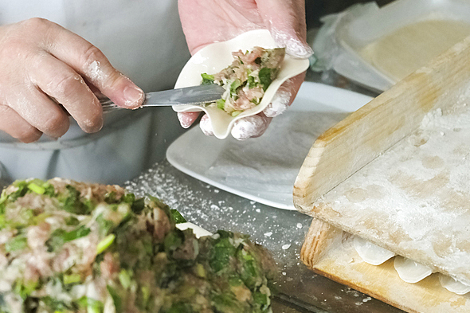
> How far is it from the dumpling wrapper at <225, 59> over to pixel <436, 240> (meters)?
The distance is about 0.253 meters.
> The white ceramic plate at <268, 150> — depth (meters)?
0.858 meters, roughly.
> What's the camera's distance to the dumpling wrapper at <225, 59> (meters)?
Roughly 0.835 meters from the viewpoint.
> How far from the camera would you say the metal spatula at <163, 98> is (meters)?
I'd say 0.748 meters.
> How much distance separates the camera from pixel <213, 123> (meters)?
About 0.767 meters from the camera.
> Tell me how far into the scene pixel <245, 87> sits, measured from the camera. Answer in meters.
It's 0.773 meters away.
